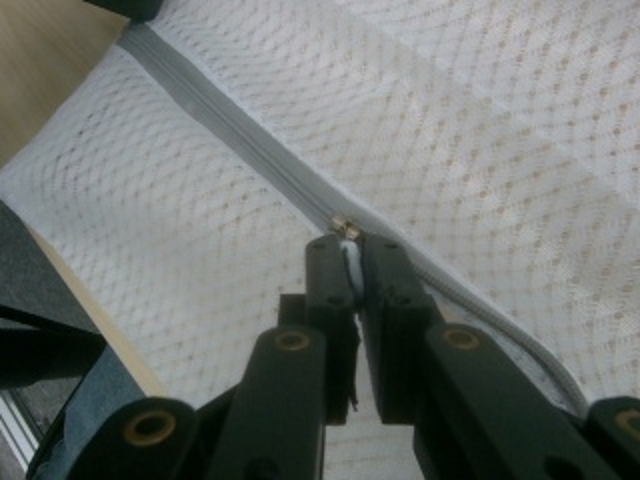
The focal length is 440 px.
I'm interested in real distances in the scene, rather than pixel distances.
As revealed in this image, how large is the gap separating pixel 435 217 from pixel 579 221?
4.2cm

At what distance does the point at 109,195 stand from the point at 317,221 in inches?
3.71

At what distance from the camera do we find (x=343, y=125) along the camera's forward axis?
0.158 meters

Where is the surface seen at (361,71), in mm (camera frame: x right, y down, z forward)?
(15, -61, 158)

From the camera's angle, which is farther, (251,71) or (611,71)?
(251,71)

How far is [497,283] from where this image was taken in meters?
0.136

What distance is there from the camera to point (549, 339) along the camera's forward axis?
122 mm

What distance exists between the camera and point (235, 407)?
0.180ft

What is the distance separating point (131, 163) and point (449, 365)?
16.2cm

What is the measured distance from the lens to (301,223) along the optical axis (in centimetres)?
15.9

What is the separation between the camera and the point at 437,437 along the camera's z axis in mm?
67

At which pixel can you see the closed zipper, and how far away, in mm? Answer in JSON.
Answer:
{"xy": [219, 109], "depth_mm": 174}

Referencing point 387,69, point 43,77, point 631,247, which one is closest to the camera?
point 631,247

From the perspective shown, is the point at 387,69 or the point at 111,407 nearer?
the point at 387,69

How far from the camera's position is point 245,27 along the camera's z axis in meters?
0.175

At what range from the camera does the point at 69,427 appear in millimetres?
251

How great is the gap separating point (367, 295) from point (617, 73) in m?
0.107

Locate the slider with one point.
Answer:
[345,227]

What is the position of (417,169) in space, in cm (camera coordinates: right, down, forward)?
(3.3, -2.4, 14.8)
